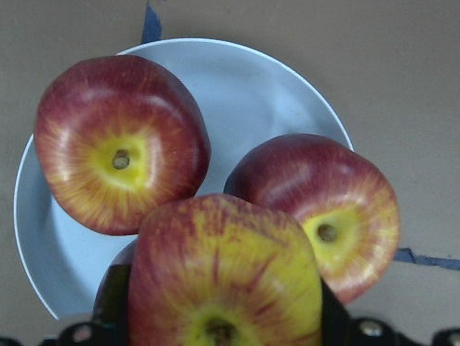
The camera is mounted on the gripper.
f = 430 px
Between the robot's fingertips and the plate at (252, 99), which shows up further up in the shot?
the plate at (252, 99)
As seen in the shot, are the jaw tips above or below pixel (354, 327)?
above
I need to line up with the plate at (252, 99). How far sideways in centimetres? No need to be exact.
right: 3 centimetres
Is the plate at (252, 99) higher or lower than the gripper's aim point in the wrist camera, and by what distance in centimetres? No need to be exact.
up: 7 centimetres
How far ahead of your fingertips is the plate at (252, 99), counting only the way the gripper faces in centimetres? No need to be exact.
around 8 centimetres
